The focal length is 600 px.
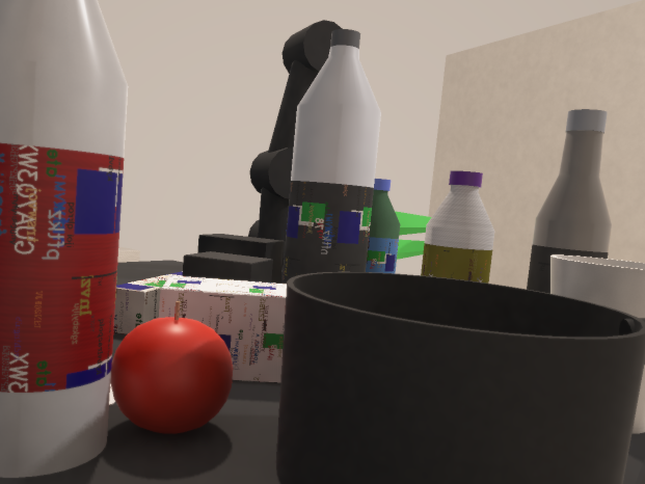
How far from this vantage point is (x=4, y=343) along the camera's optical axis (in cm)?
25.9

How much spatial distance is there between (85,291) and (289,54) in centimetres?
68.9

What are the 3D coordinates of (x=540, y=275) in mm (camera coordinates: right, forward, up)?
(185, 524, -29)

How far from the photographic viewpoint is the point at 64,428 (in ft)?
0.901

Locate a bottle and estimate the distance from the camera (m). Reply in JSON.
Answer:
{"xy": [332, 166], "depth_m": 0.598}

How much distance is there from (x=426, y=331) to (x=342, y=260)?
0.381 meters

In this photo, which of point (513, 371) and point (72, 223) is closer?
point (513, 371)

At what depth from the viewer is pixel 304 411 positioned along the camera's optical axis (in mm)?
265

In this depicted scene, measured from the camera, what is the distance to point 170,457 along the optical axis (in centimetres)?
30.3

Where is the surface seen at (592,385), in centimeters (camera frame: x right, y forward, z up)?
(10.2, 23.4, -5.5)

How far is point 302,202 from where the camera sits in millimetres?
611

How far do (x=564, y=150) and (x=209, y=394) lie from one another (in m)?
0.377

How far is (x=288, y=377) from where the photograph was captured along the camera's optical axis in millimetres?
283

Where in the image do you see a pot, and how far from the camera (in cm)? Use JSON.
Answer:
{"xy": [463, 415], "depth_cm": 22.6}

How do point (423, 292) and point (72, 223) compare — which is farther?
point (423, 292)

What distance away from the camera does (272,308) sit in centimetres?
43.8

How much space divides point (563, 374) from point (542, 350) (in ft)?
0.043

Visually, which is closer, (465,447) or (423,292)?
(465,447)

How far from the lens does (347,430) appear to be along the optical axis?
9.65 inches
